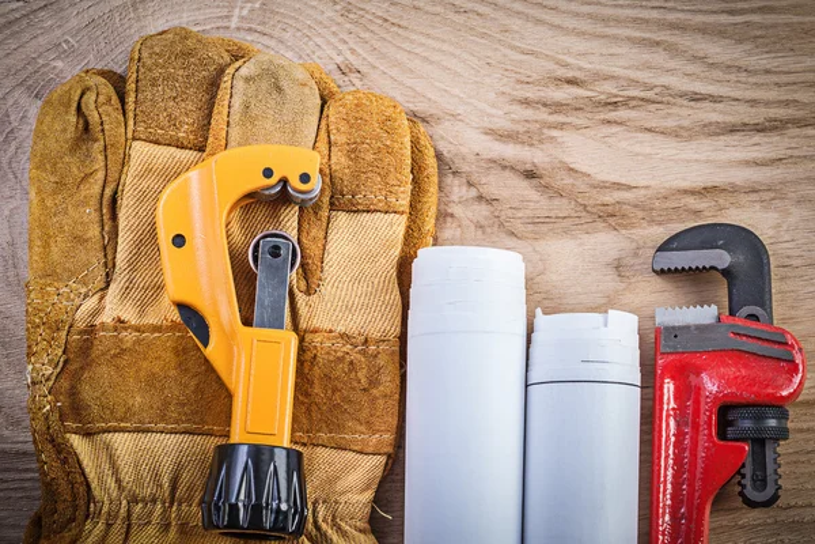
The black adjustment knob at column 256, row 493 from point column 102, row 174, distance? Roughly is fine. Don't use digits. fourteen centimetres
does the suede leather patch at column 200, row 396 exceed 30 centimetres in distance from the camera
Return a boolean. true
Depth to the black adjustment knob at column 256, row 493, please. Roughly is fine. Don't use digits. forty-nine centimetres
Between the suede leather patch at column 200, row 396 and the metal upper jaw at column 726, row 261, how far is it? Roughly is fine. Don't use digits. twenty-one centimetres
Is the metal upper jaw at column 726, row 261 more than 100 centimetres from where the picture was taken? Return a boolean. false
